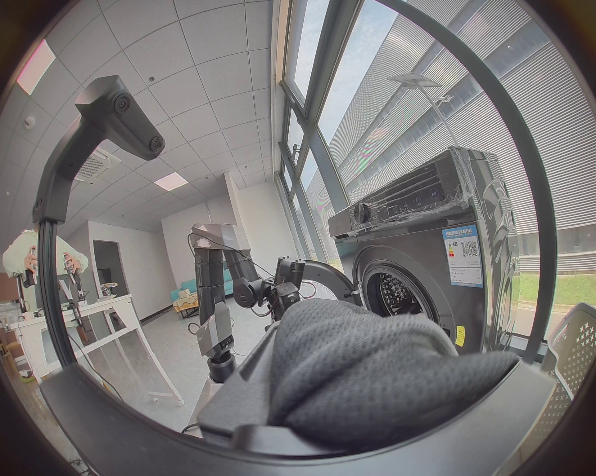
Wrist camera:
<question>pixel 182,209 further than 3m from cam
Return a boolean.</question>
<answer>True</answer>
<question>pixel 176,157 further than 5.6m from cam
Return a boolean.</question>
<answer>False</answer>
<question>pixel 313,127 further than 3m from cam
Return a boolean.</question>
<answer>False</answer>
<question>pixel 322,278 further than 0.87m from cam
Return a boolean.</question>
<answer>False</answer>
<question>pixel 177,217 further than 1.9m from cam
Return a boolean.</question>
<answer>True</answer>
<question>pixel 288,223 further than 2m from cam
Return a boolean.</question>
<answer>True</answer>
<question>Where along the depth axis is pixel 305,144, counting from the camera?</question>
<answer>About 2.14m.</answer>
